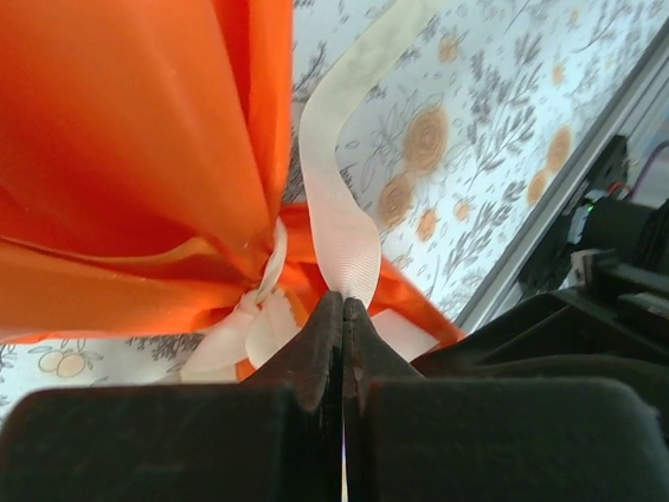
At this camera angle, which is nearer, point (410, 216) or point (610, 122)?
point (410, 216)

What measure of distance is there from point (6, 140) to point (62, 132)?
0.052 ft

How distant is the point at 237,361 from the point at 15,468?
0.136m

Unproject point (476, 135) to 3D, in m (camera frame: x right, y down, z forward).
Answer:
(0.094, -0.076, 0.305)

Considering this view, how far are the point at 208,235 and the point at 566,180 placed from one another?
14.56 inches

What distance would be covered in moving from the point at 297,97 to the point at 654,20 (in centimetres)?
42.9

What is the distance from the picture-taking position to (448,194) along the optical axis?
30.4cm

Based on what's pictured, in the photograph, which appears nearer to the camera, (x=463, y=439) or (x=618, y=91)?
(x=463, y=439)

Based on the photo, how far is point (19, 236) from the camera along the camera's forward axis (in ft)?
0.463

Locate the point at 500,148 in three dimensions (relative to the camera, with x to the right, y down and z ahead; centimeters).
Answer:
(11.9, -7.3, 32.9)

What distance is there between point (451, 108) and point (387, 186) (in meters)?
0.066

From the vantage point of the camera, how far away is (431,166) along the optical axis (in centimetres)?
28.4

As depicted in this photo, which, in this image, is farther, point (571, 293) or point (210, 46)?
point (571, 293)

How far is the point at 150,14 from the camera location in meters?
0.124

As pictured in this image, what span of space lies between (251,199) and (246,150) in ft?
0.053

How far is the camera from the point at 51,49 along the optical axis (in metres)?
0.123

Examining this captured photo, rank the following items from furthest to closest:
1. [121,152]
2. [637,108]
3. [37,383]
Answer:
1. [637,108]
2. [37,383]
3. [121,152]

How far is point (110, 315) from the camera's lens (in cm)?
13.7

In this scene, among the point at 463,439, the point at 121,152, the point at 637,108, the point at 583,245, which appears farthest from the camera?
the point at 637,108

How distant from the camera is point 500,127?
32.1cm

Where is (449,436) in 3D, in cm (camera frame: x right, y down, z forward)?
(0.8, 1.3, 3.1)

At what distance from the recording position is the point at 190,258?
152 millimetres

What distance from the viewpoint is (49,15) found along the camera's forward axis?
0.119 metres
